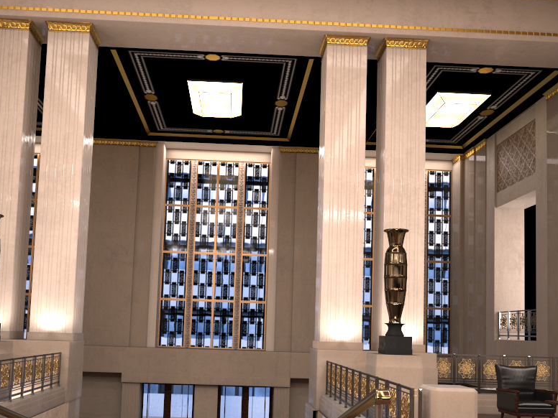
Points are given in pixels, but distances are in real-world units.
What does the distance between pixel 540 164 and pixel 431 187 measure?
16.5 ft

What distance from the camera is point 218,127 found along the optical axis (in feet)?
55.3

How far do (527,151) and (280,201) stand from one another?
20.9 feet

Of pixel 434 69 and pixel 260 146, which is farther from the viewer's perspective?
pixel 260 146

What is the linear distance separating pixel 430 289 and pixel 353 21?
928 centimetres

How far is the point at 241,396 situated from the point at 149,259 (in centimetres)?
448

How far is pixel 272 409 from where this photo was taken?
16.7 meters

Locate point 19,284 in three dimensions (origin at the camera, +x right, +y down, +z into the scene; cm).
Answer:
(-439, 127, 1052)

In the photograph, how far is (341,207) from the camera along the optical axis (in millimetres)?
10800

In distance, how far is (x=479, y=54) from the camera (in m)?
12.0

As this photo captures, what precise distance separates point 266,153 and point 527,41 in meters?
8.52

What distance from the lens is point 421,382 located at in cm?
875

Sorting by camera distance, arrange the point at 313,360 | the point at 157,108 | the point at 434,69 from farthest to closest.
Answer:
the point at 157,108
the point at 434,69
the point at 313,360

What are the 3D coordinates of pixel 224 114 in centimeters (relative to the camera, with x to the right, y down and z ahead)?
(-129, -222, 1528)

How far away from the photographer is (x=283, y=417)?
16237 millimetres

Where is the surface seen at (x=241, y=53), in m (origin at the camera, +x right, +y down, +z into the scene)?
(-0.71, -2.86, 12.11)

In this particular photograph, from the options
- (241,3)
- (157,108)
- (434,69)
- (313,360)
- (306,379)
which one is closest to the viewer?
(313,360)

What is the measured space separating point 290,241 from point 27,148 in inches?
324

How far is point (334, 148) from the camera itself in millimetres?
10983

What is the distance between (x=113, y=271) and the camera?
665 inches

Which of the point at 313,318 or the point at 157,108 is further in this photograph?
the point at 313,318

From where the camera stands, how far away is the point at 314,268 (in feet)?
56.8

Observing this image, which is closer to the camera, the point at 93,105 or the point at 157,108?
the point at 93,105
